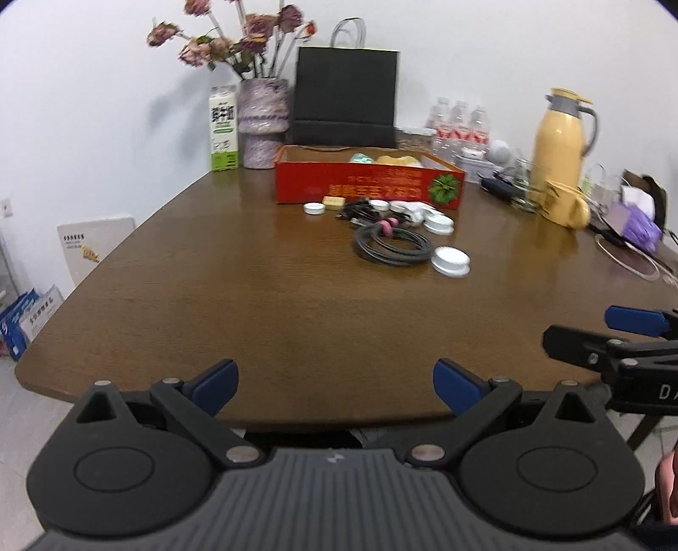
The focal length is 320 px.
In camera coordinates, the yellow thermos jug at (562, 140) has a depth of 54.9 centimeters.
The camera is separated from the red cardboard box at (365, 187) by 50.3 centimeters.
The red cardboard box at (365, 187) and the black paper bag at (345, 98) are 34.9 centimeters apart.
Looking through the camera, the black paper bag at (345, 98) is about 68.4 centimeters away.
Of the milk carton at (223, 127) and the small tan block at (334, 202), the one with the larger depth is the milk carton.
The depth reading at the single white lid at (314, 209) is 46.7 centimeters.
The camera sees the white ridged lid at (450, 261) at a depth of 32.6 centimeters.
